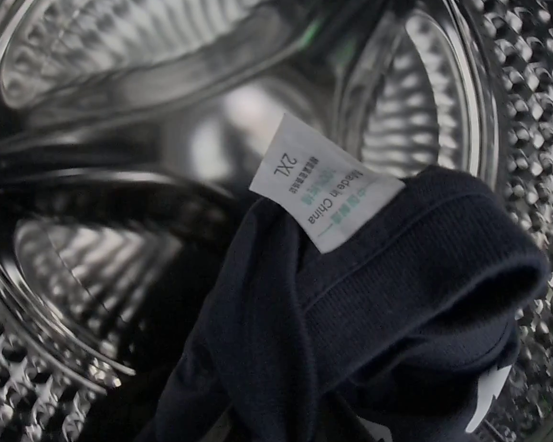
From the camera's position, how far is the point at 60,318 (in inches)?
6.58

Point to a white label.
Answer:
[327,182]

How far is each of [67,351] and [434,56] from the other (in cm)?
44.5

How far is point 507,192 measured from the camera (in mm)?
204

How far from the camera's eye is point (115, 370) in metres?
0.19

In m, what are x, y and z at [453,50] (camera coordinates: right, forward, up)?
(0.181, 0.194, 0.182)

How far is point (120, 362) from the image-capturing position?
18.8 cm

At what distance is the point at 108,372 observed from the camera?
0.18 m

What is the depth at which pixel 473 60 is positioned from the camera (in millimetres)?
192

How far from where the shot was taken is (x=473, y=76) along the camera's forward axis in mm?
200

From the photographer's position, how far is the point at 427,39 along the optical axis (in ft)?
0.61

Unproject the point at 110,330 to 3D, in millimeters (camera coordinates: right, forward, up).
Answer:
(-149, 183, -95)
